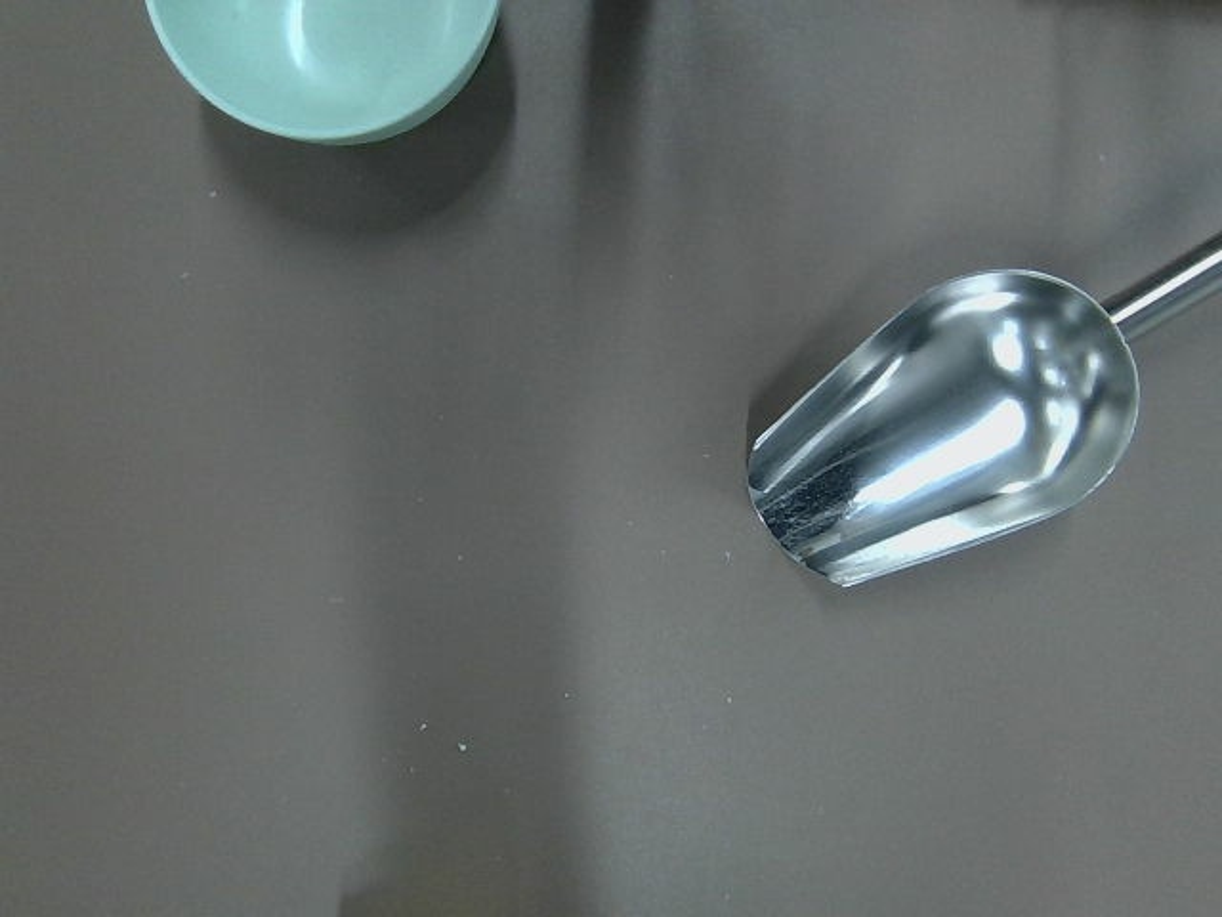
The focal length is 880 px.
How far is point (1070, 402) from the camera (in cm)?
33.9
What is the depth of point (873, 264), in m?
0.37
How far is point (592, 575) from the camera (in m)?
0.38
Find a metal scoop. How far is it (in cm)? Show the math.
Pixel: (982, 411)
Endpoints: (953, 282), (1043, 517)
Apparent size = √((1043 − 953)² + (517 − 282)²) = 252 px
Real size ≈ 9.7 cm
Depth = focal length × real size / apparent size = 880 × 9.7 / 252 = 33.9 cm
